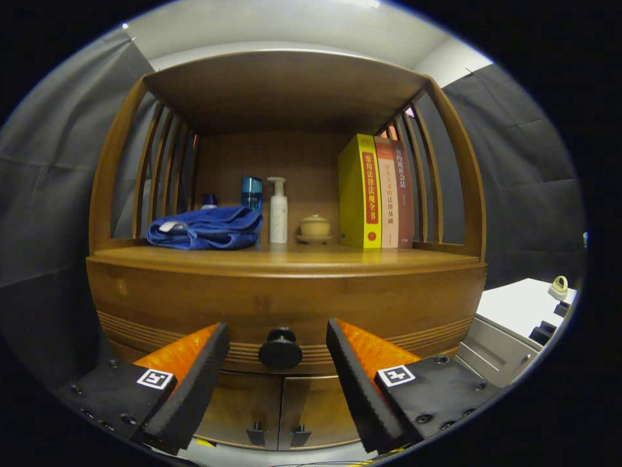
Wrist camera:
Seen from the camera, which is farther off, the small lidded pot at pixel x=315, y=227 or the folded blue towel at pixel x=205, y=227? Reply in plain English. It would be the small lidded pot.
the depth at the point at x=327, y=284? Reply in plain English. Somewhere near 20.9cm.
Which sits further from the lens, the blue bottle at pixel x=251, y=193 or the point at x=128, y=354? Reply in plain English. The blue bottle at pixel x=251, y=193 lies farther out.
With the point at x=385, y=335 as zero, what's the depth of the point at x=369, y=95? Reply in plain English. Approximately 16.6cm.
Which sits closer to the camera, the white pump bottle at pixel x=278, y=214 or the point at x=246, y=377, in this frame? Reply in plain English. Closer: the point at x=246, y=377
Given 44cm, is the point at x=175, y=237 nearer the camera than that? Yes
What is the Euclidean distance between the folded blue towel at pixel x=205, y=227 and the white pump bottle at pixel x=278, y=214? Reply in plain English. Around 25.2cm.
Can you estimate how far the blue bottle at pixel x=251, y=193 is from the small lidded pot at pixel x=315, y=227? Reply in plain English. Estimated: 18.5cm.
